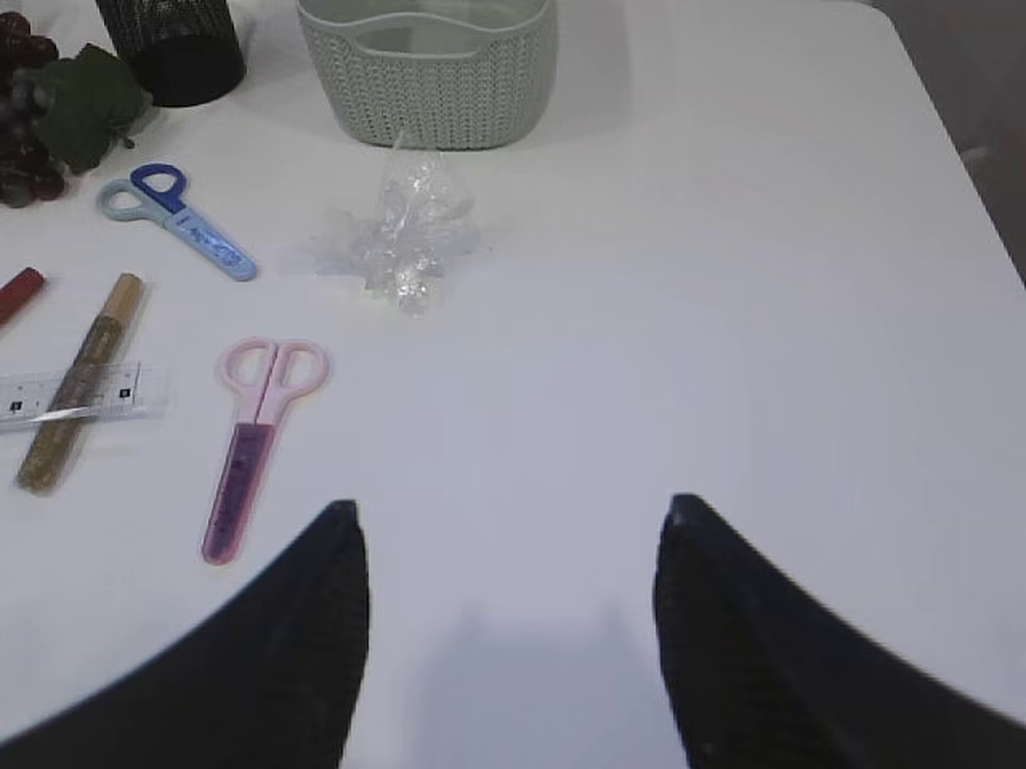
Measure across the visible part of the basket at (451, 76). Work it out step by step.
Physical size ≈ 14.7 cm
Edge pixels: (319, 75), (553, 75)
Size in the image = 553 - 319 = 234 px
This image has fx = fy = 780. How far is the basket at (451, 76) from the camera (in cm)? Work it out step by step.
Distance from the camera = focal length * physical size / size in the image = 780 * 14.7 / 234 = 49.0 cm
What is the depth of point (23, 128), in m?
0.481
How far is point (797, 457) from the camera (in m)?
0.386
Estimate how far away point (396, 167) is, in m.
0.511
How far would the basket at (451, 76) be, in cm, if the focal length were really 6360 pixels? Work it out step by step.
Distance from the camera = focal length * physical size / size in the image = 6360 * 14.7 / 234 = 399.5 cm
